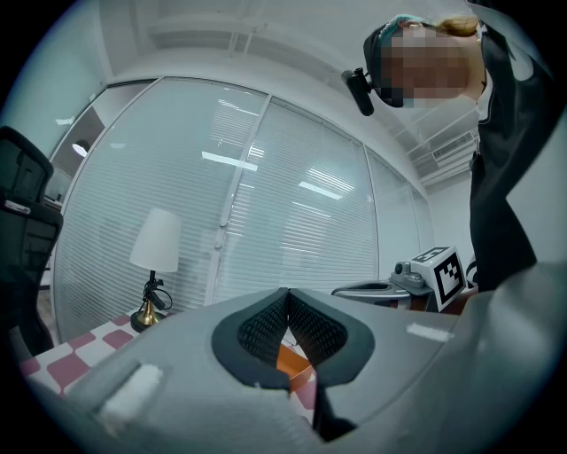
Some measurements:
Please compare point (384,229) and point (252,263) and say which is nearer to the camera. Answer in JSON.

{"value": "point (252,263)"}

Please compute the straight-line distance between point (384,229) and point (286,230). (in inches) No need to be exact. Answer in JSON.

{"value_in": 36}

how far away is point (383,223) from the camera in this shot
(in inches) No need to be exact. Answer in JSON.

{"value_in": 41}

Depth to point (294,153), please. (in inches) No need to be exact. Answer in JSON.

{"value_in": 32}

Let me know the depth of point (204,157). (in inches) No need to be exact. Answer in JSON.

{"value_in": 23}

Guess how far point (286,230) is from the lens. (in inches) No need to be exact. Answer in JSON.

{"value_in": 27}

What distance separates point (387,139) from the camera (inches)? No need to be exact. Answer in JSON.

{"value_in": 65}

How far apart are point (383,223) and point (294,153) in real space, point to point (inches)? No need to be exact. Answer in JSON.

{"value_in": 37}

